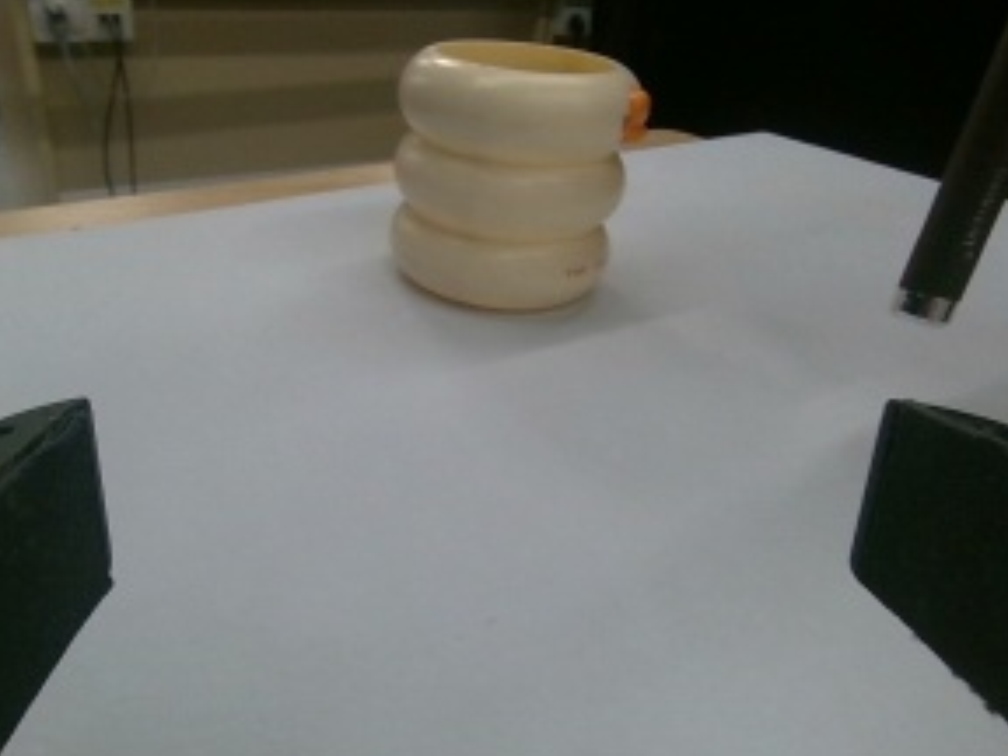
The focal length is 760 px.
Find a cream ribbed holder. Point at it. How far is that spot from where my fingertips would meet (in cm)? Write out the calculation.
Where the fingertips would meet: pixel (466, 427), depth ≈ 11.2 cm
Cream ribbed holder: pixel (526, 110), depth ≈ 28.7 cm
Forward = object depth - fingertip depth = 28.7 - 11.2 = 17.5 cm
Right of the fingertips ≈ 3.8 cm
Down from the fingertips ≈ -11.7 cm
Straight-line distance = √(forward² + right² + down²) = √(17.5² + 3.8² + (-11.7)²) = 21.4 cm
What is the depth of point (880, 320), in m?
0.361
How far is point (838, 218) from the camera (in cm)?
48.3
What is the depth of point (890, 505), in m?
0.088
